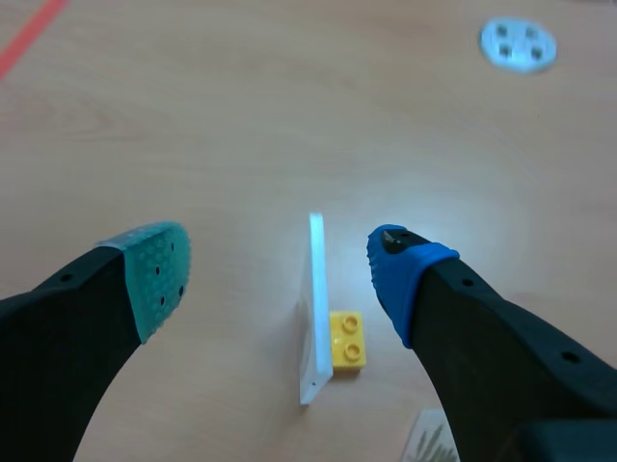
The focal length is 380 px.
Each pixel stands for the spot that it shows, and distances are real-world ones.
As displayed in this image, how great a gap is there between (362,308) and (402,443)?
81 millimetres

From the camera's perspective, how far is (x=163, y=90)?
336 mm

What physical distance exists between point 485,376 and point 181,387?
19.6 centimetres

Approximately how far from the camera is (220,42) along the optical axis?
1.205ft

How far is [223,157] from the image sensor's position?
30.3 cm

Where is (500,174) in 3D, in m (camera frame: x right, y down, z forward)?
(0.150, -0.044, 0.302)

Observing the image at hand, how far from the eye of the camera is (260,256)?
0.868ft

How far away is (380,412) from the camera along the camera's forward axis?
8.69 inches

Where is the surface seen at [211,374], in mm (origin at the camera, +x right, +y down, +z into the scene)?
(-63, 89, 228)

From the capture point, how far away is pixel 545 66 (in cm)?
36.2

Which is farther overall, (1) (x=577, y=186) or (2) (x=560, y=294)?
(1) (x=577, y=186)

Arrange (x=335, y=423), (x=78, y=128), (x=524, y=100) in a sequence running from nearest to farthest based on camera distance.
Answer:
(x=335, y=423), (x=78, y=128), (x=524, y=100)

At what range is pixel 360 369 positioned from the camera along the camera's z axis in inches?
9.04

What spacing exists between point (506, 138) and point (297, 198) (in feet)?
0.618

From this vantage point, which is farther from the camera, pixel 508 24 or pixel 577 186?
pixel 508 24

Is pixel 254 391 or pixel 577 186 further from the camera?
pixel 577 186

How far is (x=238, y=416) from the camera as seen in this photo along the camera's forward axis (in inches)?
8.59

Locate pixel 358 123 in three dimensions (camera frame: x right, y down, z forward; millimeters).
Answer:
(37, -90, 323)

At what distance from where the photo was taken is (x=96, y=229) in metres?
0.272

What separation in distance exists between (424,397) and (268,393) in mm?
94

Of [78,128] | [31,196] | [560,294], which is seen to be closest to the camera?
[560,294]

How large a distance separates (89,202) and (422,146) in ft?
0.874

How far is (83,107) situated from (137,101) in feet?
0.152
